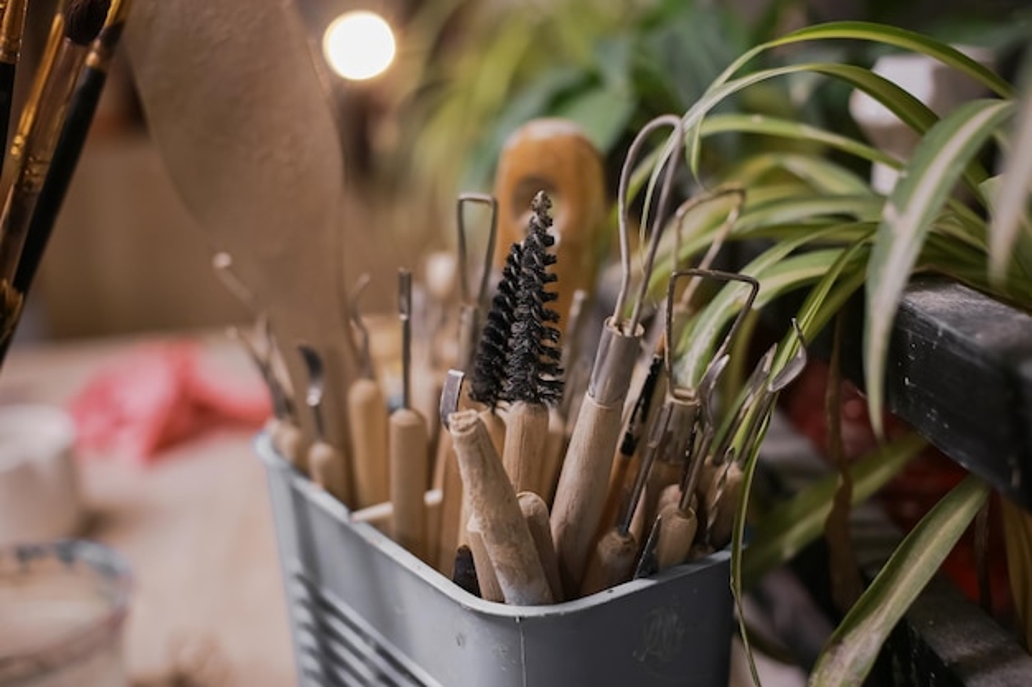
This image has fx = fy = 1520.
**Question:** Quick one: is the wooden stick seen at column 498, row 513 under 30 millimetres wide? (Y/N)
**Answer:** Y

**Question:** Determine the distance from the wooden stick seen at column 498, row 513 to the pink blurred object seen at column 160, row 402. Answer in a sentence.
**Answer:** In the real scene, the wooden stick seen at column 498, row 513 and the pink blurred object seen at column 160, row 402 are separated by 505 millimetres, point to point.

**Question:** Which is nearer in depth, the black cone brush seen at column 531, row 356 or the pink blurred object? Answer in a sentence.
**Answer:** Of the black cone brush seen at column 531, row 356 and the pink blurred object, the lower depth value goes to the black cone brush.

